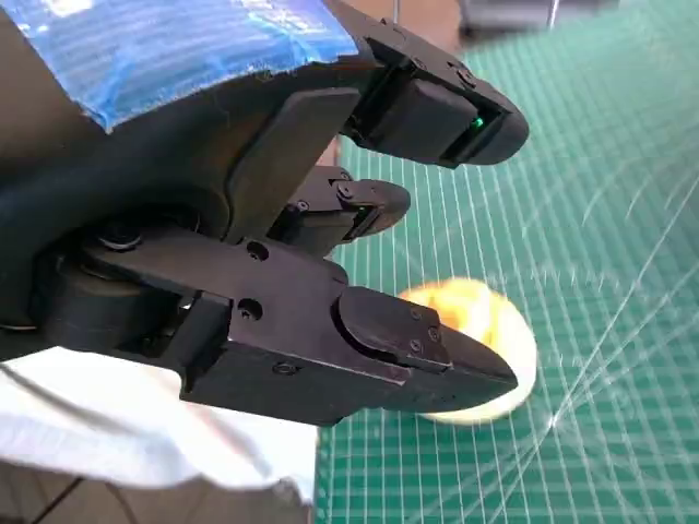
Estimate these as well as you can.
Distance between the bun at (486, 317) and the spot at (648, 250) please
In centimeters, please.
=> 11 cm
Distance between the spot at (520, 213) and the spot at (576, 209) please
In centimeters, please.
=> 3 cm
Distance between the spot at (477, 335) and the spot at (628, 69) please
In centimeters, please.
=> 26 cm
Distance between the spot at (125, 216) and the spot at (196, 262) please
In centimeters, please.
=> 1 cm
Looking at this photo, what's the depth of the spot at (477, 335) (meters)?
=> 0.20 m
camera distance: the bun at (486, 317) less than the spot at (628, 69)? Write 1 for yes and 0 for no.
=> 1
